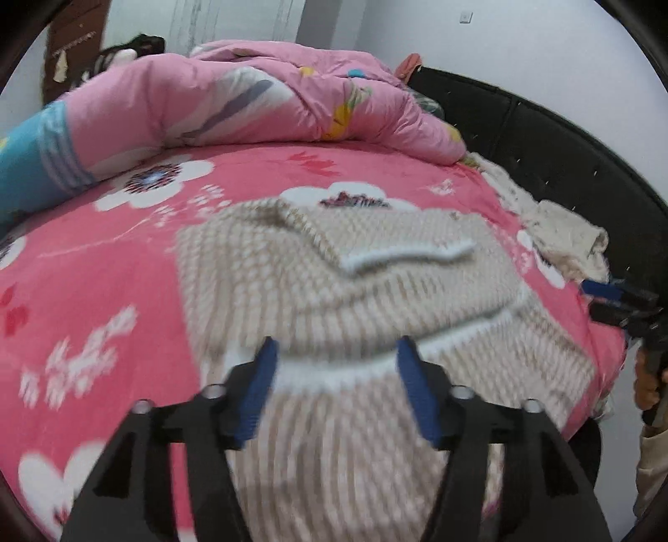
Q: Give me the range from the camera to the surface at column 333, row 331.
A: ~19.3 centimeters
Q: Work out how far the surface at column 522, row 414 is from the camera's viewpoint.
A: ~5.7 centimeters
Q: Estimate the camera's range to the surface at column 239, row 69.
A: ~40.2 centimeters
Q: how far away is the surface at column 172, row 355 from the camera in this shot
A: ~17.4 centimeters
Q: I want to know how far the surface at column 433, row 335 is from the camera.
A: ~20.6 centimeters
